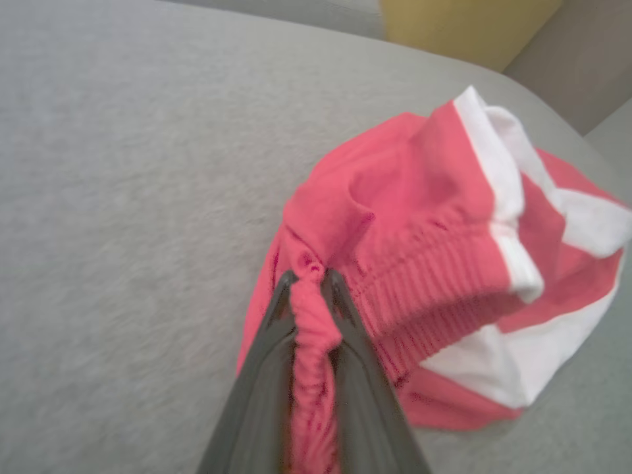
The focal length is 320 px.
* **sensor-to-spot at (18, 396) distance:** 76 mm
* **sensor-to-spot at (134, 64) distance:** 163 mm
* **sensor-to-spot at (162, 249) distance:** 111 mm
